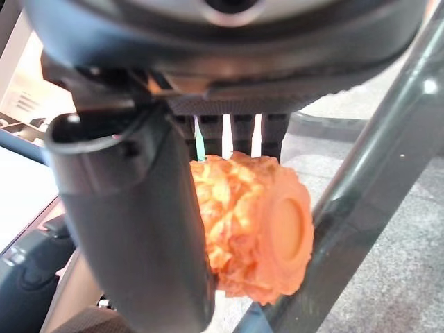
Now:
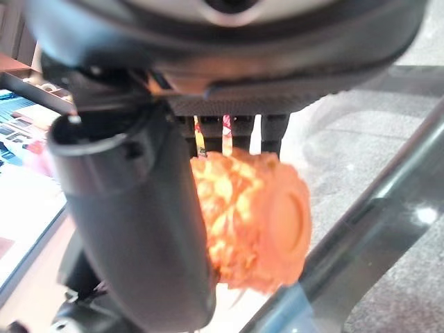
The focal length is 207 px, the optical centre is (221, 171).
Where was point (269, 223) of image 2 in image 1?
moved
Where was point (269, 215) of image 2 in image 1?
moved
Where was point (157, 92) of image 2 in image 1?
on the gripper
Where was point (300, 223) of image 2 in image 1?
moved
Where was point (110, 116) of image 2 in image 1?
on the gripper
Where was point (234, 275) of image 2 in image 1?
moved
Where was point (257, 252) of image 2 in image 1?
moved
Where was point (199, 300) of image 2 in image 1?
on the gripper
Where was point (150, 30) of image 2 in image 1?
on the gripper
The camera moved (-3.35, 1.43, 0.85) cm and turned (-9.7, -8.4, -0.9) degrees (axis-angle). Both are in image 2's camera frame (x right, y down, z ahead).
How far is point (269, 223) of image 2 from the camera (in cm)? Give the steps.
Match in image 1: it moved, so can't triangulate
Depth by eye ≈ 8.7 cm
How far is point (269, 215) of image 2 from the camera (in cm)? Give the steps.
Match in image 1: it moved, so can't triangulate
Depth by eye ≈ 8.7 cm
